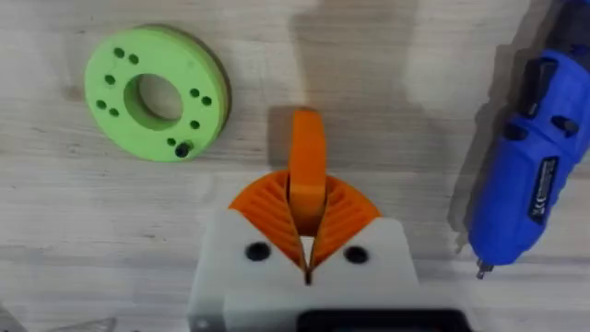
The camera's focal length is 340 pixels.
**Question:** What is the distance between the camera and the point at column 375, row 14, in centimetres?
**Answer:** ~20.8 centimetres

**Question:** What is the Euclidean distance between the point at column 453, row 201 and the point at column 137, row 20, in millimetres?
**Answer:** ~262 millimetres

